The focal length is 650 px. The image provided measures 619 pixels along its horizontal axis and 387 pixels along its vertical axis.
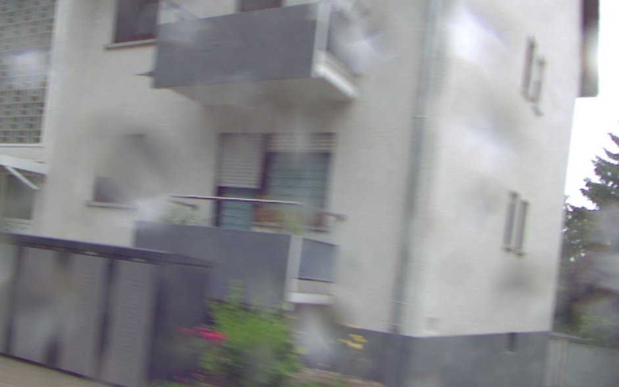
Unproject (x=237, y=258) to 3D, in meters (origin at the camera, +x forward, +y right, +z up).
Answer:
(8.34, -0.94, -0.81)

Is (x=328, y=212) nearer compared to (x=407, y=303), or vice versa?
(x=407, y=303)

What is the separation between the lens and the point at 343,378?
25.8ft

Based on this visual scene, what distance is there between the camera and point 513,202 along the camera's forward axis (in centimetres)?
1258

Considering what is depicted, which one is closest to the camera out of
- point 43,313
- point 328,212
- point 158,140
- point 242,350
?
point 242,350

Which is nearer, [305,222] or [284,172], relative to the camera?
[305,222]

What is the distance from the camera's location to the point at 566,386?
89.5 feet

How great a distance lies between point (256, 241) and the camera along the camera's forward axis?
27.0 ft

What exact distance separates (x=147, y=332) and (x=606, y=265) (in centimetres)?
2016

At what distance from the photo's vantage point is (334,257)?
9.02 meters

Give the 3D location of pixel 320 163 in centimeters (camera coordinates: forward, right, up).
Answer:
(974, 15, 42)

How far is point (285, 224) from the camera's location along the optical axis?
335 inches

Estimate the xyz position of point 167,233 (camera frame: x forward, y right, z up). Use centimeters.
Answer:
(894, -200, -52)

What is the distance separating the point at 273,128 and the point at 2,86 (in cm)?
601

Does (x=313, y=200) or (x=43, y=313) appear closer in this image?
(x=43, y=313)

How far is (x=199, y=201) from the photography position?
412 inches

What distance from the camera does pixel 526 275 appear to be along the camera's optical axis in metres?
14.3

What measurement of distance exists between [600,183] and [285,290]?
129 feet

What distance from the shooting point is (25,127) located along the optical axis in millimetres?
11902

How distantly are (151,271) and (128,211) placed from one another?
208 inches

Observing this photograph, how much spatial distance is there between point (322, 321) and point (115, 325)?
359 centimetres

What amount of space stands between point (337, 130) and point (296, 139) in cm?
71

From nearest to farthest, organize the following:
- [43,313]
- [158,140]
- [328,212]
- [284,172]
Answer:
[43,313], [328,212], [284,172], [158,140]
